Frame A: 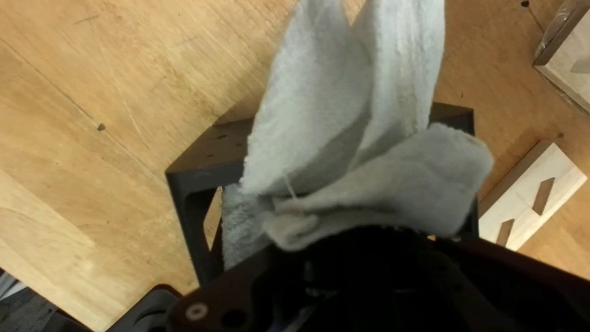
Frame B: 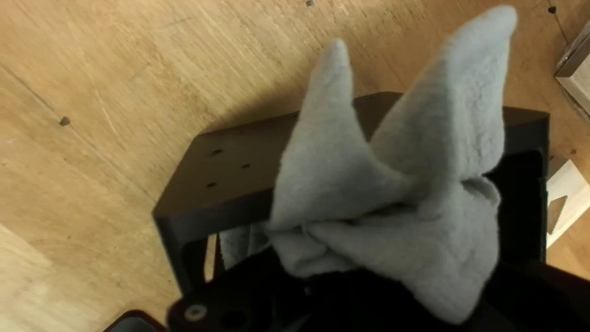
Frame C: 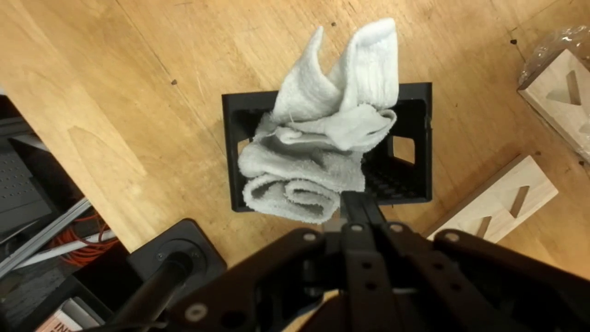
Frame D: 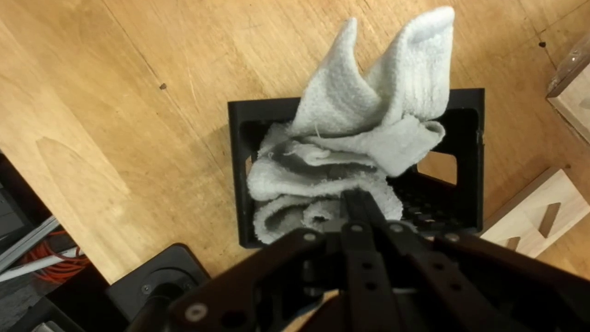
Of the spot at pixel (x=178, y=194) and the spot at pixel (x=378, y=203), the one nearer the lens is the spot at pixel (x=378, y=203).
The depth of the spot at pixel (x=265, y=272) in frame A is 10 cm.
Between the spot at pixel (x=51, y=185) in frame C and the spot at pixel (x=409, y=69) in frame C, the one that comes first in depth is the spot at pixel (x=409, y=69) in frame C.
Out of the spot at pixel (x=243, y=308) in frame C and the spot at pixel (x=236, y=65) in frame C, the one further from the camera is the spot at pixel (x=236, y=65) in frame C.
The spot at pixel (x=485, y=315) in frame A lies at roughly 8 cm from the camera.
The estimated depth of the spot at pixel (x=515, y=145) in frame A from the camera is 29 cm.
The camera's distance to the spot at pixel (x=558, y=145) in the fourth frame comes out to 32 cm.
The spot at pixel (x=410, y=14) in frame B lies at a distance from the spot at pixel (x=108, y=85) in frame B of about 20 cm.
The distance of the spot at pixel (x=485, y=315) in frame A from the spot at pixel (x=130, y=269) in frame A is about 29 cm.
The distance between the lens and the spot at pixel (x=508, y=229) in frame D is 31 cm.
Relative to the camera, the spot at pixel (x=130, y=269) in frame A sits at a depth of 29 cm.
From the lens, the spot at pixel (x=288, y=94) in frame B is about 23 cm away.
